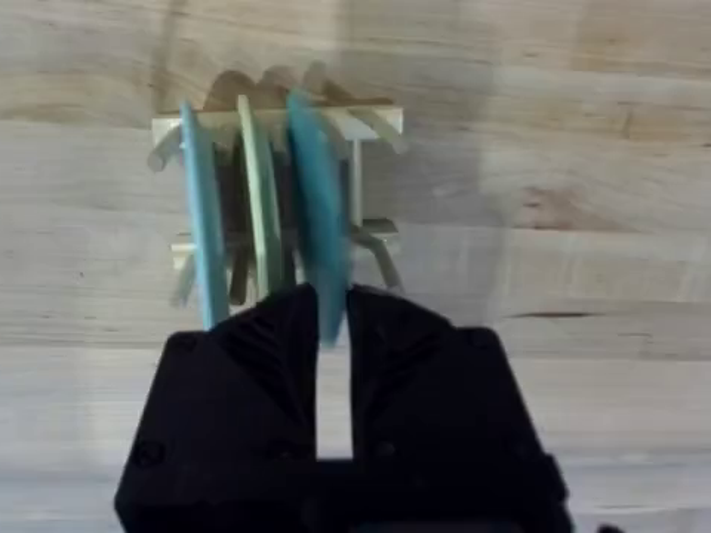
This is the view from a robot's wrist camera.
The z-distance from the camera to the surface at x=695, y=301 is 36.7cm.
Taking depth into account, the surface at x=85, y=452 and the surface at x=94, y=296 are 12.0cm apart.
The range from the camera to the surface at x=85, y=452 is 35.8cm.
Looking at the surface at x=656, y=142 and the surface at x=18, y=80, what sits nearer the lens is the surface at x=18, y=80.
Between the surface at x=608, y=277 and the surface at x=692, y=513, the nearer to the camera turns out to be the surface at x=608, y=277.
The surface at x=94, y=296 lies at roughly 31.3cm from the camera.
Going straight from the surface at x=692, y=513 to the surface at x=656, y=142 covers 32.1cm.
